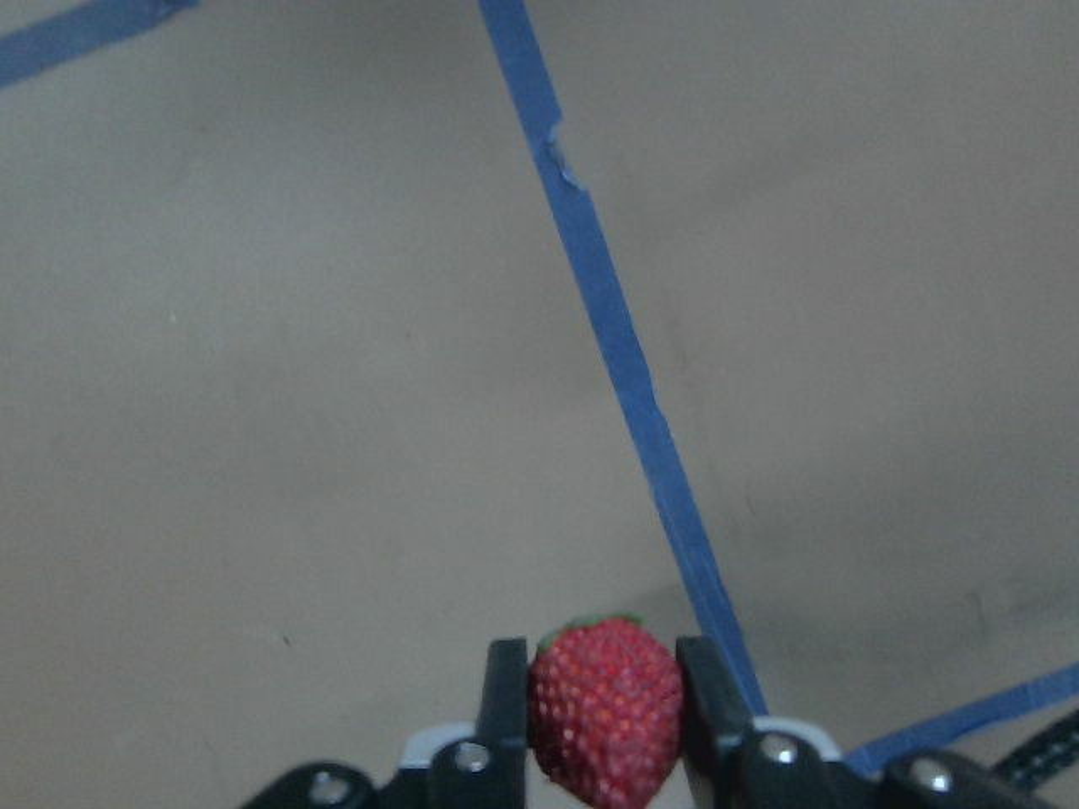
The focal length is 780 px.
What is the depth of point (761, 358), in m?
0.199
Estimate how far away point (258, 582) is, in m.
0.202
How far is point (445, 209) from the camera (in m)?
0.188
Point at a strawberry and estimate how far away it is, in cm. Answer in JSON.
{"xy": [604, 681], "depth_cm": 13.2}
